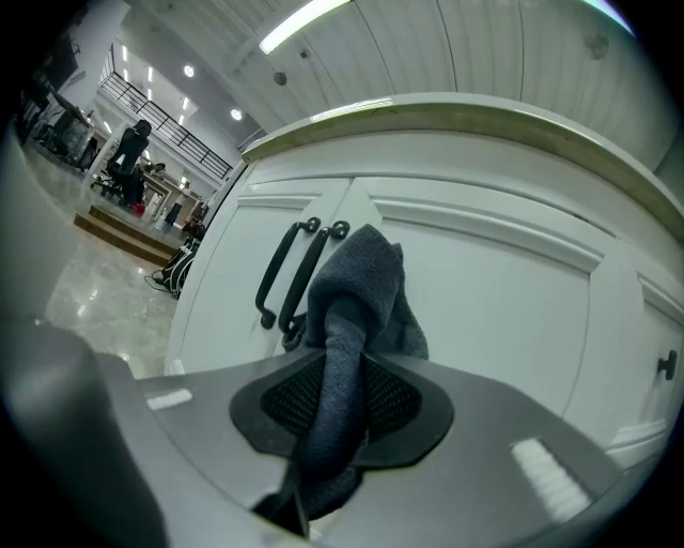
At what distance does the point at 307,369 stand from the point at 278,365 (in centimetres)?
1.5

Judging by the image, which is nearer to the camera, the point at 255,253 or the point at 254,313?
the point at 254,313

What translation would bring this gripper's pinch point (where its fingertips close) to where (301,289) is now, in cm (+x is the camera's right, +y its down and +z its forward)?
(-2.5, -3.9, 0.4)

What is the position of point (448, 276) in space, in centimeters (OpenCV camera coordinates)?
(6.8, 0.5, 9.7)

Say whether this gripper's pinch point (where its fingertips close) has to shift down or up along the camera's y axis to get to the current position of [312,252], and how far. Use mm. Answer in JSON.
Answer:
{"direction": "up", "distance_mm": 66}

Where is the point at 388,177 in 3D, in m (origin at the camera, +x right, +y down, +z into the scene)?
(0.041, -0.091, 0.142)

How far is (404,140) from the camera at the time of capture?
151 millimetres

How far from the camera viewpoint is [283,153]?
25.9 centimetres

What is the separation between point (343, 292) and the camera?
0.100m

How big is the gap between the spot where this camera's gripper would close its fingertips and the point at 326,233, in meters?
0.082

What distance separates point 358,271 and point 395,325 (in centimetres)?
4.5

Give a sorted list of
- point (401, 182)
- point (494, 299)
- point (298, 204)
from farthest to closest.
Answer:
1. point (298, 204)
2. point (401, 182)
3. point (494, 299)

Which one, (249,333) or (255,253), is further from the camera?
(255,253)

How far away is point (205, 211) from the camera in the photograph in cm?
414.3

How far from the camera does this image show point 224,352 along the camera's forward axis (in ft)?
0.505

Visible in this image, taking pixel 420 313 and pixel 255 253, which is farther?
pixel 255 253

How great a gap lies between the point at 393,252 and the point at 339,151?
0.175 meters

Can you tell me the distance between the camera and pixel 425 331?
0.092 m

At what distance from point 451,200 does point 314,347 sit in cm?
15.0

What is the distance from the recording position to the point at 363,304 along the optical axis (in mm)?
98

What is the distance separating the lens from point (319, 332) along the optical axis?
0.103 metres

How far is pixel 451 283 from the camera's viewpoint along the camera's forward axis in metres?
0.095

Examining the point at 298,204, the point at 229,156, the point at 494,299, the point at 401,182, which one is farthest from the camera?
the point at 229,156

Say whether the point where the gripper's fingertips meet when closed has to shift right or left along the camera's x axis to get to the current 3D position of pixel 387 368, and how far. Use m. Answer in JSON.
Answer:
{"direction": "right", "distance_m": 0.027}

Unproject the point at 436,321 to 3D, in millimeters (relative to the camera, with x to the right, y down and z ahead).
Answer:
(57, 33, 91)

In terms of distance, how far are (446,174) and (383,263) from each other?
0.344 feet

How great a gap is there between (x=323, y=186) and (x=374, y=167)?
6.2 centimetres
